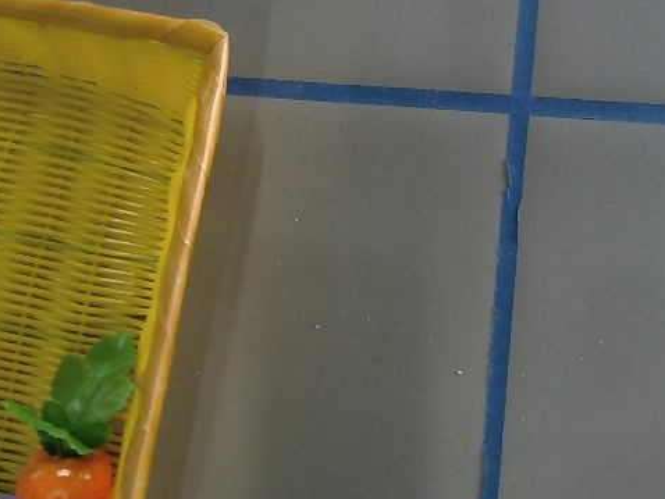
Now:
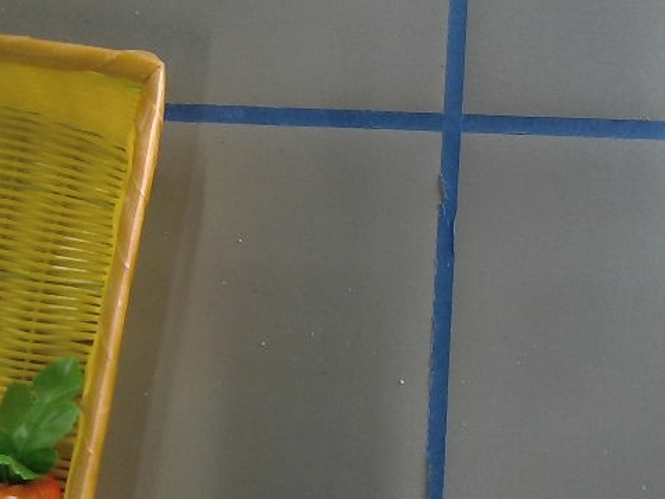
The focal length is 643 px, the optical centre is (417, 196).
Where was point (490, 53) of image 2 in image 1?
[563, 32]
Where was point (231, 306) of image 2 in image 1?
[286, 287]
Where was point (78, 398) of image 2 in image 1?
[131, 373]
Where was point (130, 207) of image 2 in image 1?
[191, 182]
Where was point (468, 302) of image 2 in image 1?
[530, 293]
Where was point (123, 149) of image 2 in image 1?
[180, 122]
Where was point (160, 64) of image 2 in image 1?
[224, 35]
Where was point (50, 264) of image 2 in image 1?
[105, 237]
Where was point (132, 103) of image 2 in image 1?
[194, 75]
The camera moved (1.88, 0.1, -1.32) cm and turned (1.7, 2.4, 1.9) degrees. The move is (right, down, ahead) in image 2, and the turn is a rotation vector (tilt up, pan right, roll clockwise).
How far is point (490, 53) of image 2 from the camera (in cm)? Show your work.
In image 1: (563, 32)
Lens distortion: small
Without the rotation = (563, 32) rotated by (-1.7, -2.4, -1.9) degrees = (529, 49)
Parallax in x = 529 − 490 = 39 px
Pixels from centre = 529 − 417 = 112 px
Depth = (focal length × move right − pixels from centre × move ahead) / parallax = (643 × 1.88 − 112 × (-1.32)) / 39 = (1208.84 − (-147.84)) / 39 = 1356.68 / 39 = 34.8 cm
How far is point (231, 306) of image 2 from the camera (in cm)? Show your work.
In image 1: (286, 287)
Lens distortion: small
Without the rotation = (286, 287) rotated by (-1.7, -2.4, -1.9) degrees = (260, 312)
Parallax in x = 260 − 231 = 29 px
Pixels from centre = 260 − 417 = -157 px
Depth = (focal length × move right − pixels from centre × move ahead) / parallax = (643 × 1.88 − (-157) × (-1.32)) / 29 = (1208.84 − 207.24) / 29 = 1001.6 / 29 = 34.5 cm
